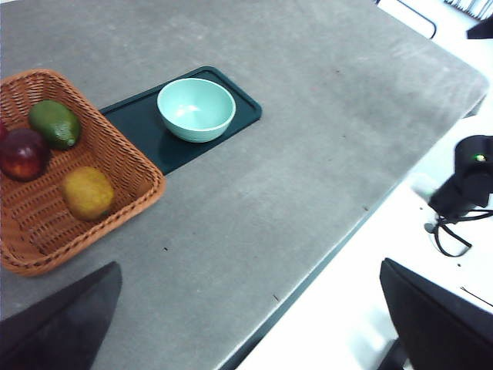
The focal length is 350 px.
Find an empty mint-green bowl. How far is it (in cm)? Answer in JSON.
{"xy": [196, 108], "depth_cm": 61.0}
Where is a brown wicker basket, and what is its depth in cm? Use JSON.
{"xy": [132, 158], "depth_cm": 46.3}
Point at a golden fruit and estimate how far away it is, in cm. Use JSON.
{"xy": [88, 193], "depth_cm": 42.6}
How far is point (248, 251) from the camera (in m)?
0.48
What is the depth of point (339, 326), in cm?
45.1
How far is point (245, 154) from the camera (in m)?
0.59
